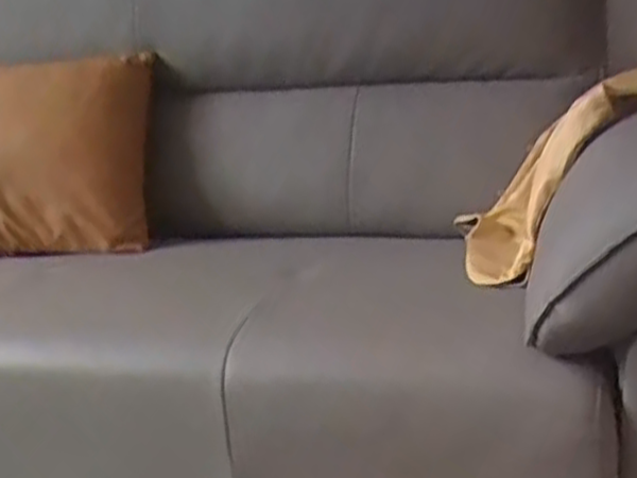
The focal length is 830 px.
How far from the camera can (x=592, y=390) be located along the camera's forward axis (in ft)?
2.694

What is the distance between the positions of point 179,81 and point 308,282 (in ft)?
1.591

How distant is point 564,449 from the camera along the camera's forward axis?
0.849 metres

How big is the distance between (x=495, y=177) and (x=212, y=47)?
0.546m

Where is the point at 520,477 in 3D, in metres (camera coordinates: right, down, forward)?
(0.216, 0.254, 0.873)

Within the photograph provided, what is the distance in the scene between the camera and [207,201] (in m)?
1.466

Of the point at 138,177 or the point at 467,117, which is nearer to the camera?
the point at 467,117

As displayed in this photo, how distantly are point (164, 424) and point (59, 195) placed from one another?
548mm

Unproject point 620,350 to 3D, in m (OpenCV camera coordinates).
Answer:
(0.322, 0.118, 0.879)

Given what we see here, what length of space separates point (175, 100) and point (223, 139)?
13.8 centimetres

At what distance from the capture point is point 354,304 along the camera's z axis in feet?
4.147

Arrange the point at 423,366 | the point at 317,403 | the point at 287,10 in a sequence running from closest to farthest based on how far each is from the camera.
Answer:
the point at 317,403 < the point at 423,366 < the point at 287,10

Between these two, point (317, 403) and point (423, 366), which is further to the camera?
point (423, 366)

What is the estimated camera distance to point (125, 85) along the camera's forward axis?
1.394 metres

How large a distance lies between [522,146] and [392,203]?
23.1 centimetres

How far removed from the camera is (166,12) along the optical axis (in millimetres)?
1432

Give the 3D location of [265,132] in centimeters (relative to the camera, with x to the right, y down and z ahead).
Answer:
(-8.8, -17.8, 138.8)

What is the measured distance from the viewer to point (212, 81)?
149.6 cm

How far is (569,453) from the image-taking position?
84.9 centimetres

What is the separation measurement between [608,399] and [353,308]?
507 millimetres

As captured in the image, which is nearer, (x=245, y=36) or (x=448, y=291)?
(x=448, y=291)

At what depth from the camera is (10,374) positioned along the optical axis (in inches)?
38.77

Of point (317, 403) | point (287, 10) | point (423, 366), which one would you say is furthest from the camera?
point (287, 10)
